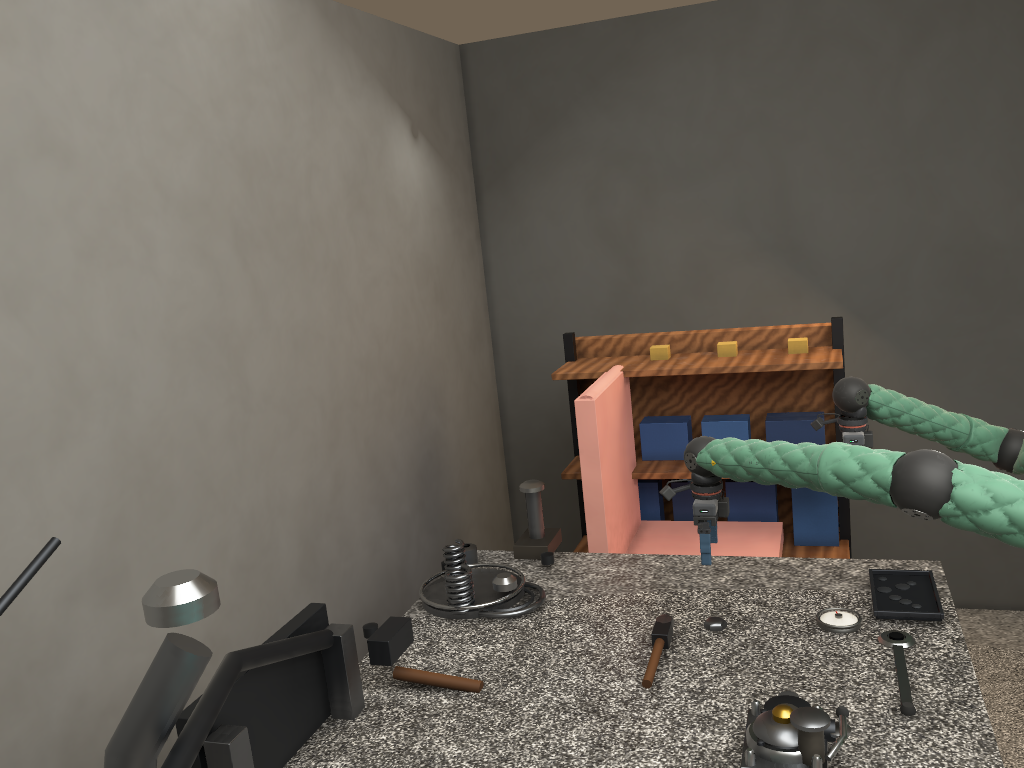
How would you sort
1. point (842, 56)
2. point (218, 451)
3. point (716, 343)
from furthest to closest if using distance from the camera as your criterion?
point (842, 56), point (716, 343), point (218, 451)

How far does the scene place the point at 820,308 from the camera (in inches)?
138.91

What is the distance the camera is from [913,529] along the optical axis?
11.799ft

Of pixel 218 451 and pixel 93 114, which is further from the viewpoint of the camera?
pixel 218 451

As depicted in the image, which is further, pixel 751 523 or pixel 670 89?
pixel 670 89

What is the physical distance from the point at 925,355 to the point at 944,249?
1.304 feet

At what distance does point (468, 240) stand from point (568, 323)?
0.542 meters

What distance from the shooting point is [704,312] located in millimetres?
3670

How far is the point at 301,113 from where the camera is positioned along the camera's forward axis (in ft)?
8.495

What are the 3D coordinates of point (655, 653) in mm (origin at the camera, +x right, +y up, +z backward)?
(295, -554, -1883)

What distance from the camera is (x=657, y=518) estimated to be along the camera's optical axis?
314.6cm

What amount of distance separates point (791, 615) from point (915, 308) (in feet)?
6.004

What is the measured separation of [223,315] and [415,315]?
1.098m

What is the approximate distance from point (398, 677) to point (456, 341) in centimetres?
187.3

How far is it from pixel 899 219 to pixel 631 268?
1.014 m

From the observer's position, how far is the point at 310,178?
262.2cm

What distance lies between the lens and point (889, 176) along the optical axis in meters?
3.355

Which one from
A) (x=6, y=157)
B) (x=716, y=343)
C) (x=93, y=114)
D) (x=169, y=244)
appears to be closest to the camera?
(x=6, y=157)

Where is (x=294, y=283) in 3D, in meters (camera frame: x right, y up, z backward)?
(-0.599, 0.277, -2.522)

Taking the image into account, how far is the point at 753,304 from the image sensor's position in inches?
141.88

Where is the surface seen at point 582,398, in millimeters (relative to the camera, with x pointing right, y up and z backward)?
(199, -41, -2588)

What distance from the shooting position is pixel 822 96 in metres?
3.367
